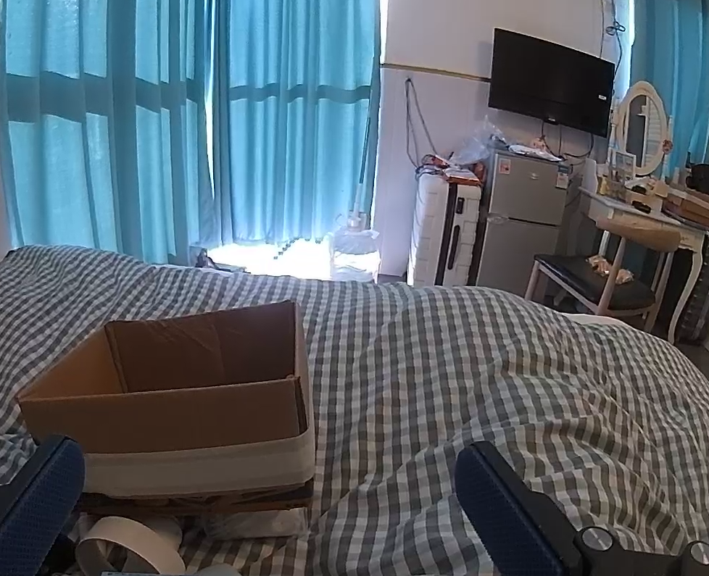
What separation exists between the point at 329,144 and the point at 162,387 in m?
2.160

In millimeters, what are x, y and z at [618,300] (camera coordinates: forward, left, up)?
(1472, -998, -32)

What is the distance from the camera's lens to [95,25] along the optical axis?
1.086 m

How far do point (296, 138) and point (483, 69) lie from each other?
1.106 meters

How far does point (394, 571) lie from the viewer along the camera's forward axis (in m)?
0.257

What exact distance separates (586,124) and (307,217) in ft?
5.582

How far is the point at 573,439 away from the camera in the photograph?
35.3 centimetres

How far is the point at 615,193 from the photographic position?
2052 millimetres

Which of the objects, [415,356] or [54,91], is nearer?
[415,356]

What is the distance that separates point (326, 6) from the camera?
2085 millimetres

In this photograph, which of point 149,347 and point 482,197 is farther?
point 482,197

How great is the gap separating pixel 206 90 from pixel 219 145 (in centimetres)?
33.0

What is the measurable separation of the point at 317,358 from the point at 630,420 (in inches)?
15.21

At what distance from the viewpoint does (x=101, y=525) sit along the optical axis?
0.842ft

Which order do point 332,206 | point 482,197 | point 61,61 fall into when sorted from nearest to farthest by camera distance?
point 61,61, point 482,197, point 332,206

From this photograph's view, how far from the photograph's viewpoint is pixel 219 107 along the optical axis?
224.2 centimetres

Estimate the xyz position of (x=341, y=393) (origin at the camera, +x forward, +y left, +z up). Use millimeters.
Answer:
(496, 13, -118)

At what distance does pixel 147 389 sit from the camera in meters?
0.449

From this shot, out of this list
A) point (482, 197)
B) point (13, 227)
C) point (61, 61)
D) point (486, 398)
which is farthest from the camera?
point (482, 197)

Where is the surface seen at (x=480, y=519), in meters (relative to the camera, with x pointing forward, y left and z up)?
(0.092, -0.031, -0.053)

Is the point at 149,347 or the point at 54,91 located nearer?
the point at 149,347

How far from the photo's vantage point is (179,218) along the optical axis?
1956 mm

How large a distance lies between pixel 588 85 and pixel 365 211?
148.1 cm
